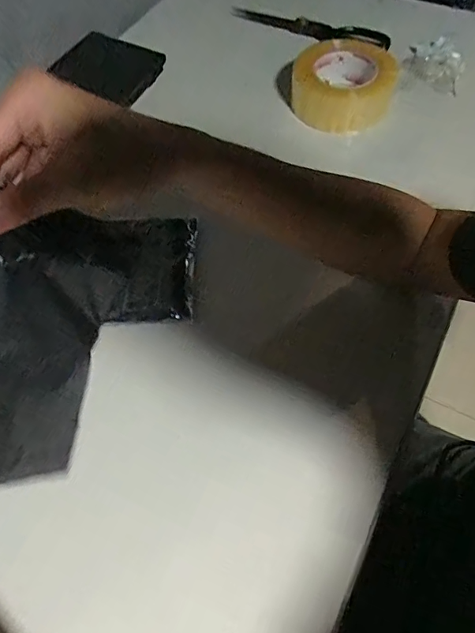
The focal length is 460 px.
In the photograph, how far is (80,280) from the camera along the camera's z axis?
29.4 centimetres

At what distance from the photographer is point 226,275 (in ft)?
1.443

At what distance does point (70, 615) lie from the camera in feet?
1.054

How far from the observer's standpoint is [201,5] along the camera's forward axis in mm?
740

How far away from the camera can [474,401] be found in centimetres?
111.6

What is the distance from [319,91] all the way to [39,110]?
43.1 centimetres

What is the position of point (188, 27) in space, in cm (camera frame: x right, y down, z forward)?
(-8.3, -48.4, 76.5)

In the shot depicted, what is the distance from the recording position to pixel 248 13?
716 millimetres

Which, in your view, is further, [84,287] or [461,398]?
[461,398]

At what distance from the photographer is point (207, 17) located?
0.746 metres

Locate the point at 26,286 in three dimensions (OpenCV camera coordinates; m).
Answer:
(-0.127, -0.018, 0.274)

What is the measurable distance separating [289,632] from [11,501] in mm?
230

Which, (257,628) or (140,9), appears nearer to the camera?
(257,628)

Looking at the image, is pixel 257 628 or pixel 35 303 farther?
pixel 257 628

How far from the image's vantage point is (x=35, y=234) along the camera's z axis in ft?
0.879

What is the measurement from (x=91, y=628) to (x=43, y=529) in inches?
3.13

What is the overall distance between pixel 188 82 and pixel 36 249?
0.705 m

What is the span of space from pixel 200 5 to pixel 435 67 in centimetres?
38.7

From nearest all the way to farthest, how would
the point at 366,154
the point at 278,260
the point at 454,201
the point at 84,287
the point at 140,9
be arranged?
1. the point at 84,287
2. the point at 278,260
3. the point at 366,154
4. the point at 454,201
5. the point at 140,9

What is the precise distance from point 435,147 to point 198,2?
0.449 metres

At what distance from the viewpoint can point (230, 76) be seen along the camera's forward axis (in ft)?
2.558

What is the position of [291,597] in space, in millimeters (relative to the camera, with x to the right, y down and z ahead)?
(39, 202, 328)

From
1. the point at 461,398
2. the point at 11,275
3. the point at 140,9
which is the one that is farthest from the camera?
the point at 461,398
